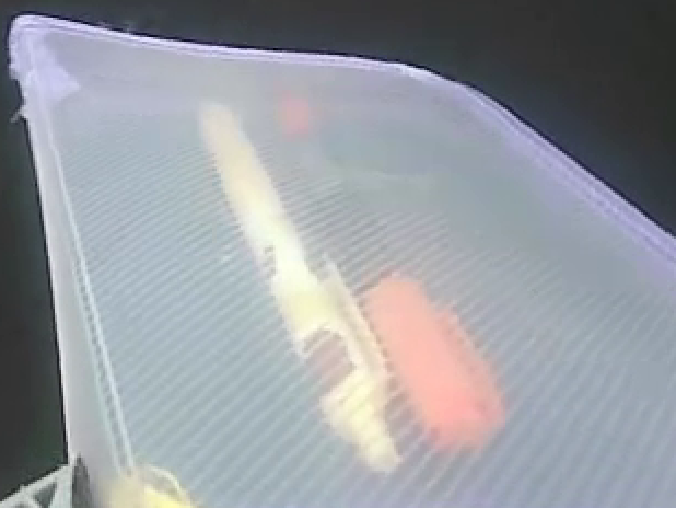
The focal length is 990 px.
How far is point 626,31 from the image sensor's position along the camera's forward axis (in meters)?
0.413

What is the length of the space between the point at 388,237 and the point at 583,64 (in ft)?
0.596

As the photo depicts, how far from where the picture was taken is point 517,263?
0.249m

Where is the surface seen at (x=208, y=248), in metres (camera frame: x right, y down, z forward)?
(-0.030, -0.001, 0.230)

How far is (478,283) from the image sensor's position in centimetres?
24.0

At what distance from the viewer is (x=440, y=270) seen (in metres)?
0.242

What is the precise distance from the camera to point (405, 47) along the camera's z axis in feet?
1.235

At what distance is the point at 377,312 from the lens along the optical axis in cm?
22.2

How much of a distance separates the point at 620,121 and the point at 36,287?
227 mm

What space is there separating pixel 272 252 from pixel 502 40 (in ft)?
0.628

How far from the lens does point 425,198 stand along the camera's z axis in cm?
26.9

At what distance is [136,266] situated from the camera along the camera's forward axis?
0.218 metres

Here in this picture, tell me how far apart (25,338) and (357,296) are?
0.119 metres

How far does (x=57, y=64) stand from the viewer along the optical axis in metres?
0.287

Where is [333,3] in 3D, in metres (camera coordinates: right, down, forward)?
(-0.002, -0.090, 0.375)

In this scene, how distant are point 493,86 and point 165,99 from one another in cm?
14.2

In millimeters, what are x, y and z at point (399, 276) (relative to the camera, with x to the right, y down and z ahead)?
(14, 6, 236)

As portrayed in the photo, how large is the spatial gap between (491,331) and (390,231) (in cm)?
4.2
